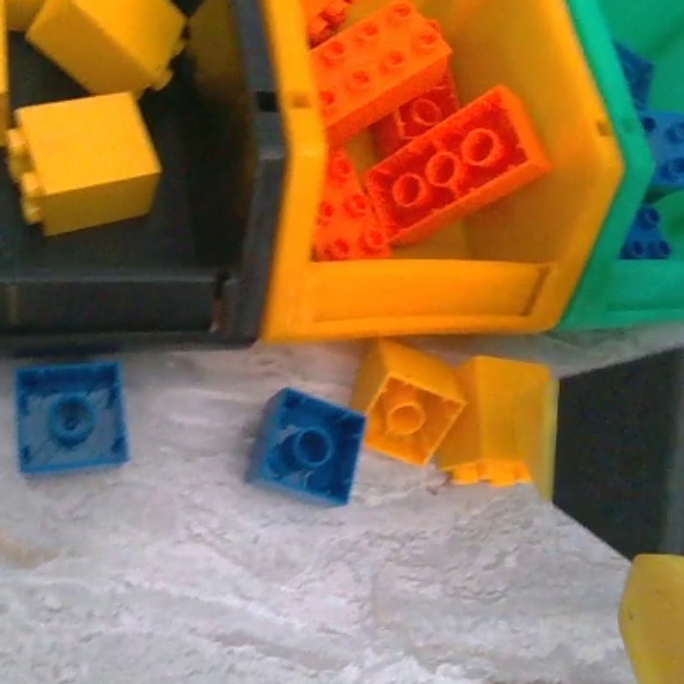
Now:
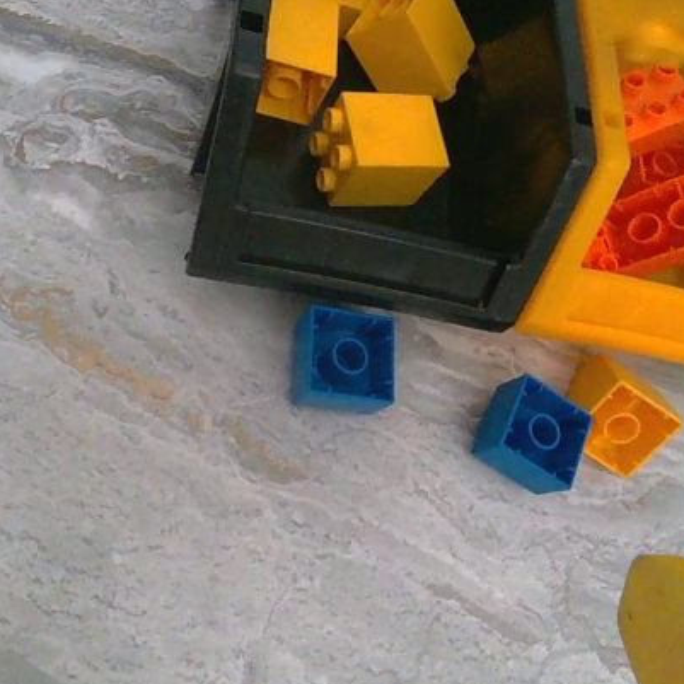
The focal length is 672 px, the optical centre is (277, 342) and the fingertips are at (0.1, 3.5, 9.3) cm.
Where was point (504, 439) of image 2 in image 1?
[268, 465]
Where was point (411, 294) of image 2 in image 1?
[127, 333]
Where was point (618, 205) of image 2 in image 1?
[380, 168]
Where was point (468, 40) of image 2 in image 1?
[173, 13]
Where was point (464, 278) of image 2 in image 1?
[186, 302]
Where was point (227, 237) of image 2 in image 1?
out of view
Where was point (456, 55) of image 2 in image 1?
[160, 34]
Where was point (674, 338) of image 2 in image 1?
[439, 312]
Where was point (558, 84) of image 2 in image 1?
[241, 66]
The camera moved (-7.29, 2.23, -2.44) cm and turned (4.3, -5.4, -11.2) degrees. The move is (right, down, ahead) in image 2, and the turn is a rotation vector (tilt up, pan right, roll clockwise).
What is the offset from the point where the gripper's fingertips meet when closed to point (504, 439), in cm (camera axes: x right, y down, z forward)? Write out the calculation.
In image 1: (268, 465)
Lens distortion: small
With the camera's turn undone = (268, 465) rotated by (-4.3, 5.4, 11.2) degrees = (302, 520)
Parallax in x = 302 − 504 = -202 px
Pixels from centre = 302 − 277 = 25 px
Depth = (focal length × move right − pixels from centre × move ahead) / parallax = (672 × (-7.29) − 25 × (-2.44)) / (-202) = (-4898.88 − (-61)) / (-202) = -4837.88 / (-202) = 23.9 cm
Right of the camera = (x − centre x) × depth / focal length = (504 − 277) × 23.9 / 672 = 8.1 cm
Down from the camera = (y − centre y) × depth / focal length = (439 − 342) × 23.9 / 672 = 3.4 cm
From the fingertips = (right, down, depth) − fingertips = (8.1, 3.4, 23.9) − (0.1, 3.5, 9.3) = (8.0, -0.1, 14.6) cm
Would closing now pinch that exact spot? no
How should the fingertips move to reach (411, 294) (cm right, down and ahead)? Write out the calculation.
In image 1: (127, 333)
Lens distortion: small
With the camera's turn undone = (127, 333) rotated by (-4.3, 5.4, 11.2) degrees = (192, 361)
Parallax in x = 192 − 411 = -219 px
Pixels from centre = 192 − 277 = -85 px
Depth = (focal length × move right − pixels from centre × move ahead) / parallax = (672 × (-7.29) − (-85) × (-2.44)) / (-219) = (-4898.88 − 207.4) / (-219) = -5106.28 / (-219) = 23.3 cm
Right of the camera = (x − centre x) × depth / focal length = (411 − 277) × 23.3 / 672 = 4.6 cm
Down from the camera = (y − centre y) × depth / focal length = (294 − 342) × 23.3 / 672 = -1.7 cm
From the fingertips = (right, down, depth) − fingertips = (4.6, -1.7, 23.3) − (0.1, 3.5, 9.3) = (4.5, -5.2, 14.0) cm
Would closing now pinch that exact spot? no
